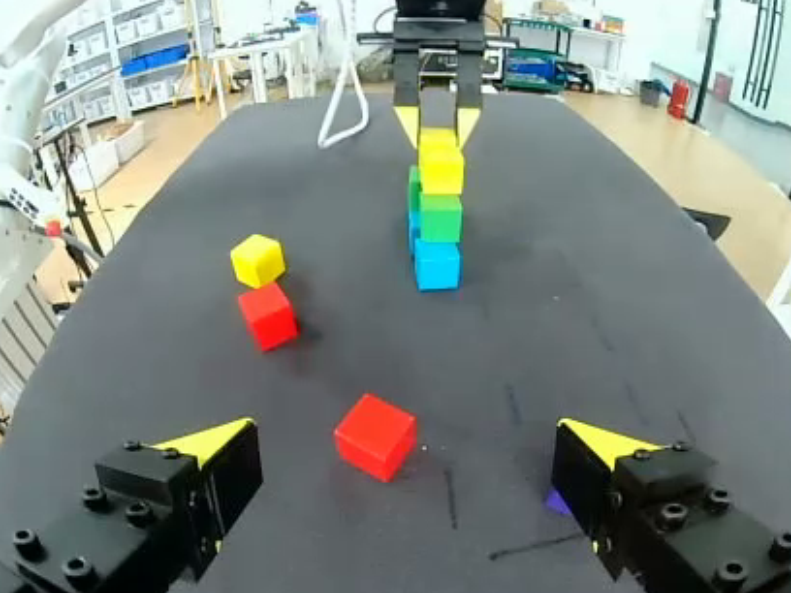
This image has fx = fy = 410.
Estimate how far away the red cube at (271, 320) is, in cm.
27.6
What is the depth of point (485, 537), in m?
0.17
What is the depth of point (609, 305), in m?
0.30
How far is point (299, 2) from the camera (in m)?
3.30
